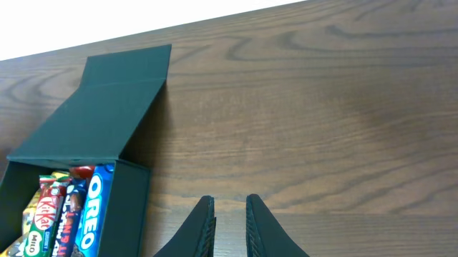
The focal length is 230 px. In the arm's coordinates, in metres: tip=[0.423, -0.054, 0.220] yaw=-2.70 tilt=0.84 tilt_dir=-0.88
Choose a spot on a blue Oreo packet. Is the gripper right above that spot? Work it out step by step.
Blue Oreo packet: pixel (93, 217)
Where the gripper would land: (272, 217)
Offset right in the picture ≈ -0.212 m
Offset up in the picture ≈ -0.004 m
Picture right, in the arm's axes = (cos(yaw), sin(yaw)) = (cos(-2.70), sin(-2.70)) = (-0.904, -0.427)
Picture up, in the arm's axes = (-sin(yaw), cos(yaw)) = (0.427, -0.904)
Move = offset right * picture right + offset up * picture up = -0.212 * (-0.904, -0.427) + (-0.004) * (0.427, -0.904) = (0.190, 0.094) m
Goal = tip + move = (0.423, -0.054) + (0.190, 0.094) = (0.613, 0.040) m
Distance to move = sqrt(0.190^2 + 0.094^2) = 0.212 m
Lined up (within 0.02 m)? 0.212 >= 0.02, so no
